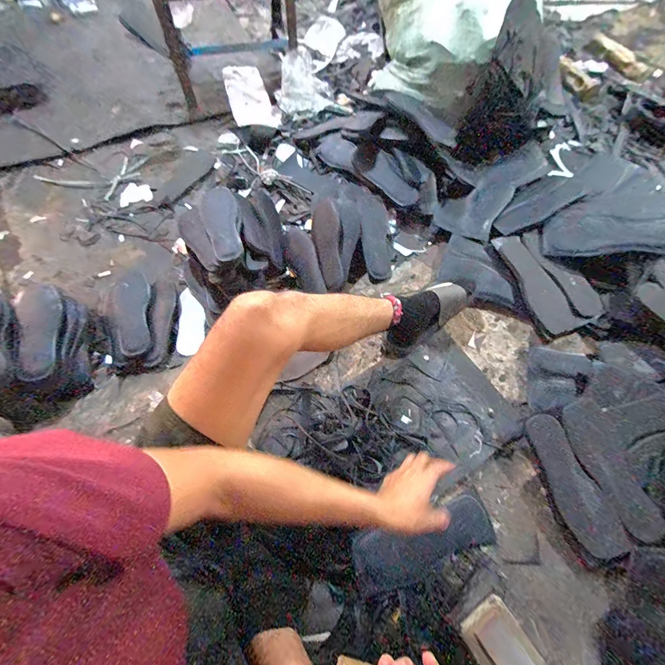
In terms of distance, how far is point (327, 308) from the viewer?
1.651 feet

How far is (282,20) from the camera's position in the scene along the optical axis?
3.677 ft

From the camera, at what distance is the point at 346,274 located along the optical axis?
2.678 ft

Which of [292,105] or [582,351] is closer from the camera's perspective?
[582,351]

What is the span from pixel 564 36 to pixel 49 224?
1.959 m

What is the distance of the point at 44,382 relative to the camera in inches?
26.87

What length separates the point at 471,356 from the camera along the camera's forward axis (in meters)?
0.750

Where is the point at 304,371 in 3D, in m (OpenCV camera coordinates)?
(-0.064, 0.090, 0.719)

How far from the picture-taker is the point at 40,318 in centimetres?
69.6

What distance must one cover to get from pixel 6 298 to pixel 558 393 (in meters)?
1.251

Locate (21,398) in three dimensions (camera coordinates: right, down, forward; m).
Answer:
(-0.660, 0.141, 0.658)

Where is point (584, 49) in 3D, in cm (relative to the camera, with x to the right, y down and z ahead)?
(97.6, -109.7, 120.1)

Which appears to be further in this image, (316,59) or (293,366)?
(316,59)

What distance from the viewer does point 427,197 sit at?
0.895 m

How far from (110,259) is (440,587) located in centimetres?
111.2

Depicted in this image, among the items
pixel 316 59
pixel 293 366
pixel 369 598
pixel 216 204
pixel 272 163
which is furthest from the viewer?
pixel 316 59

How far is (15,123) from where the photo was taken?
108.7 centimetres

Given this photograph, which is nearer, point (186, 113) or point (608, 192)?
point (608, 192)

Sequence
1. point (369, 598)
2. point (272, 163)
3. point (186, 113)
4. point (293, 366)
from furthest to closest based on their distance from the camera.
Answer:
point (186, 113)
point (272, 163)
point (293, 366)
point (369, 598)

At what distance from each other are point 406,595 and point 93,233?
118.1 centimetres

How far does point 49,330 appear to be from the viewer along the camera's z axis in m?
0.683

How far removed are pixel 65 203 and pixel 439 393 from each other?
4.021ft

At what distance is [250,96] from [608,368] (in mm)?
1390
